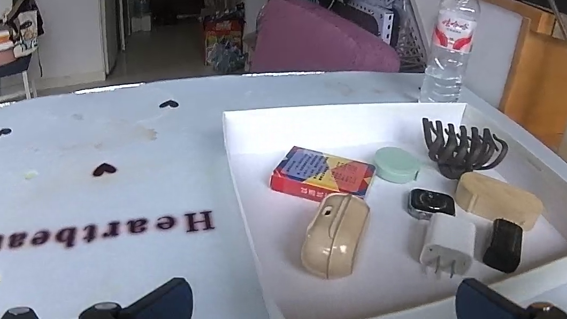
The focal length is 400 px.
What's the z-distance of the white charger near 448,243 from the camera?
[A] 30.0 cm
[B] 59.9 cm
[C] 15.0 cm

[A]

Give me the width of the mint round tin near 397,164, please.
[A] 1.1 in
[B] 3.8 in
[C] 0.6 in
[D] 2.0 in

[D]

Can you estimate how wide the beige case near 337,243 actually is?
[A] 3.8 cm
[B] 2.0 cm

[A]

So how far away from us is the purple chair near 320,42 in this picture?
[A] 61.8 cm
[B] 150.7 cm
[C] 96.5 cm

[C]

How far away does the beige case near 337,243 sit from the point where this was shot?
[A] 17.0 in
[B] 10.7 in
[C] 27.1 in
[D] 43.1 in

[B]

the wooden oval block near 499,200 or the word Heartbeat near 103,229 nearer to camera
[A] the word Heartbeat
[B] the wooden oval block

[A]

